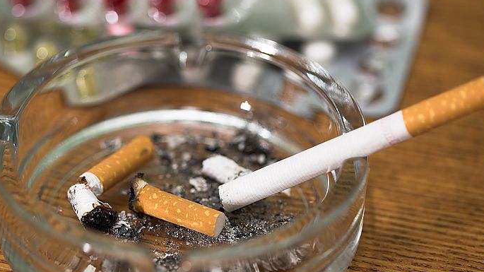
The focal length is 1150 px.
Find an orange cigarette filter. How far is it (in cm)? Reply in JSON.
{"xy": [174, 208], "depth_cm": 31.2}
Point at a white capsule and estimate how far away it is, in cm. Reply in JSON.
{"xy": [306, 6], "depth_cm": 40.1}
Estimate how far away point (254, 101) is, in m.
0.373
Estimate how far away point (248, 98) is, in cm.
37.5
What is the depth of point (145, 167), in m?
0.342
